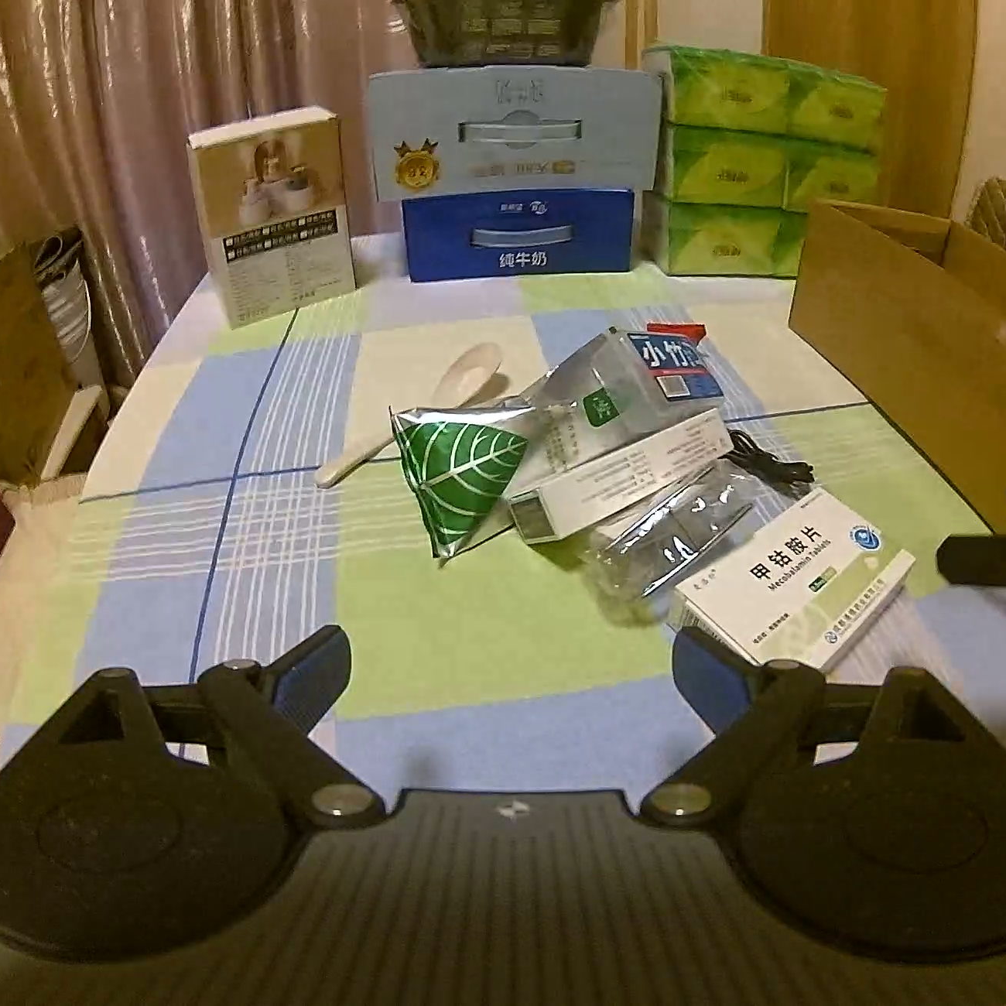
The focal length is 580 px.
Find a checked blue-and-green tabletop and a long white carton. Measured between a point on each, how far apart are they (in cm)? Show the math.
Checked blue-and-green tabletop: pixel (224, 535), depth ≈ 29.8 cm
Long white carton: pixel (619, 480), depth ≈ 27.7 cm
Difference in the image plane ≈ 21.7 cm
Depth difference = 29.8 - 27.7 = 2.1 cm
Distance = √(difference in the image plane² + depth difference²) = √(21.7² + 2.1²) = 21.8 cm
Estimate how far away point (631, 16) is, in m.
0.820
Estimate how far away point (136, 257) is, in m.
1.215
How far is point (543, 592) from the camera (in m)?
0.270
